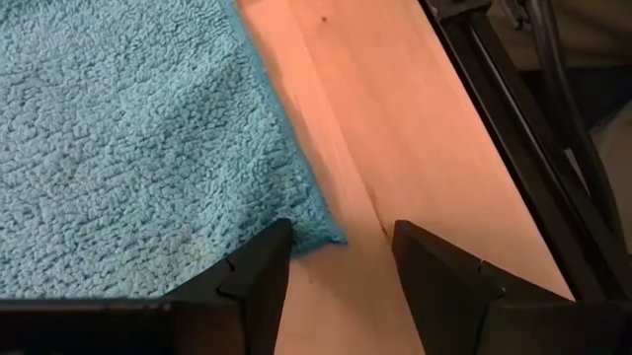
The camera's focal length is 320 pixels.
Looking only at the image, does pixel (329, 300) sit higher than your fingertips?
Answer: No.
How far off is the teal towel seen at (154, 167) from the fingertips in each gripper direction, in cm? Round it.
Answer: Travel 7cm left, 2cm up and 1cm forward.
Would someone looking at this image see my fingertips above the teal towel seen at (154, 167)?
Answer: No.
